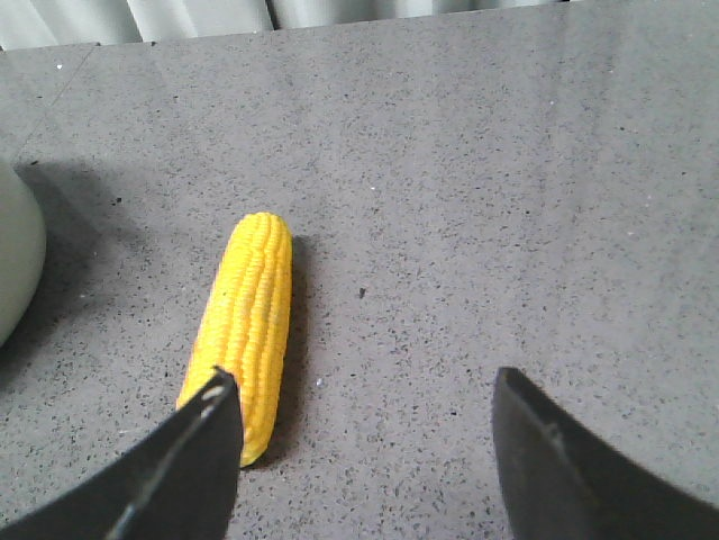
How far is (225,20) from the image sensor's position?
23.30 inches

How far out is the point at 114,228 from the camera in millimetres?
426

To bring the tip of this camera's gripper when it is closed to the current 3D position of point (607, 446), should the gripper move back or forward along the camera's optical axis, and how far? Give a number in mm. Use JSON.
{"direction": "back", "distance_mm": 33}

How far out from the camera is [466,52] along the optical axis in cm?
51.5

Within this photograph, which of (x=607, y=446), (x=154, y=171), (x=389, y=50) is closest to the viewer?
(x=607, y=446)

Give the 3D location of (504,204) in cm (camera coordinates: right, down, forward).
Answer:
(9.9, -3.8, 38.6)

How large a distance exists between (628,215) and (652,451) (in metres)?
0.158

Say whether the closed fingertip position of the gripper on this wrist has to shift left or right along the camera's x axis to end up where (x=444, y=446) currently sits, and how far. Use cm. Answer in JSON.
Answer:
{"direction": "right", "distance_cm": 4.1}

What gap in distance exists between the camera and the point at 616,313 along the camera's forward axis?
12.60 inches

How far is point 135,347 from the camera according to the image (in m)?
0.351

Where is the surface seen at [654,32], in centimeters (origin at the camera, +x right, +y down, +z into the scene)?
(25.8, -20.1, 49.3)

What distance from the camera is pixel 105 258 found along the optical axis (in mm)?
407

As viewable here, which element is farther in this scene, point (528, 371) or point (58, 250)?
point (58, 250)

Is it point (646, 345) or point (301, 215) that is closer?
point (646, 345)

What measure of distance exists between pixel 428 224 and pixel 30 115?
42.6 centimetres

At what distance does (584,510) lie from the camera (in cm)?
7.0

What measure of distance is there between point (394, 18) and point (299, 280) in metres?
0.344

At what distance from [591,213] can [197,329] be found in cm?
27.0

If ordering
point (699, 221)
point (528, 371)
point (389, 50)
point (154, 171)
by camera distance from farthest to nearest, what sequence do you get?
point (389, 50) > point (154, 171) > point (699, 221) > point (528, 371)

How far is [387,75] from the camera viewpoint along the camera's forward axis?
0.510 metres

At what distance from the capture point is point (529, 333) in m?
0.319

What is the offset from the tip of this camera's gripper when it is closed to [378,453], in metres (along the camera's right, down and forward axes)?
(0.007, 0.070, 0.170)

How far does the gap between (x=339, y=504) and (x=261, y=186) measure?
0.820 ft

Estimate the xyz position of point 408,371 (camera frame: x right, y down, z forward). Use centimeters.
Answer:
(2.5, 6.5, 31.4)

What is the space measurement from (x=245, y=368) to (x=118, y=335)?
12.9cm

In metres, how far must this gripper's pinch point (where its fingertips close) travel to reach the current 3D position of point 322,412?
0.197
